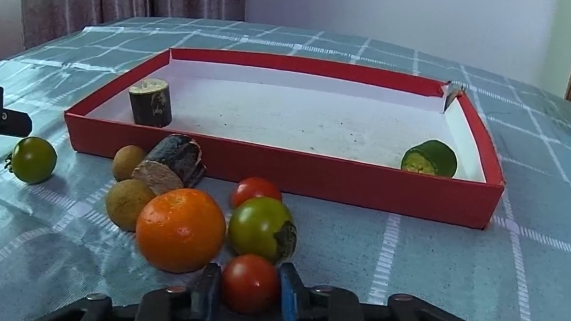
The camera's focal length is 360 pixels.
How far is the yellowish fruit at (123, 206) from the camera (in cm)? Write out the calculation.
True size ~ 2.8 cm
Opposite edges: (114, 222), (140, 180)
Size in pixels = sqrt((140 - 114)**2 + (222 - 180)**2) = 49 px
Distance from the camera = focal length * true size / size in pixels = 360 * 2.8 / 49 = 20.6 cm
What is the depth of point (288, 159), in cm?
21.2
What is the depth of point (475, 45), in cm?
86.2
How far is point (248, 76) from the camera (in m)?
0.382
